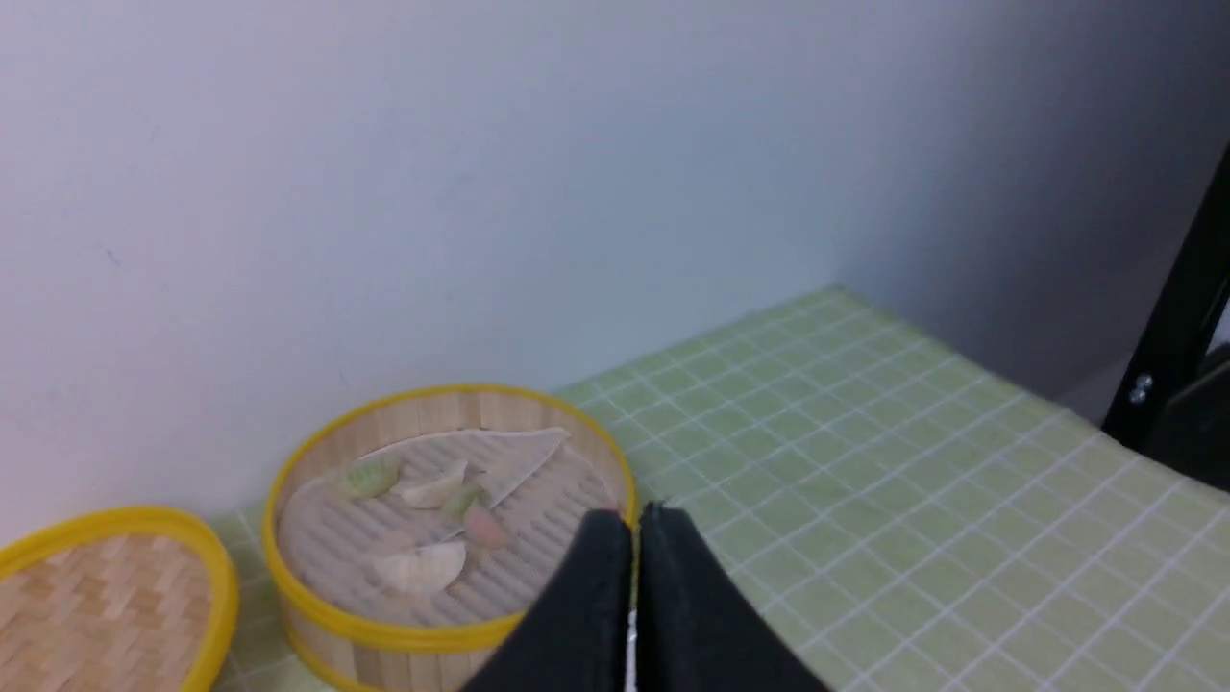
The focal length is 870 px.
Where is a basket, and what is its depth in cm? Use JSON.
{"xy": [365, 652], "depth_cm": 51.5}
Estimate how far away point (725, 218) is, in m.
0.865
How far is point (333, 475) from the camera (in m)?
0.654
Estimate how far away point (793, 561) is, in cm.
66.7
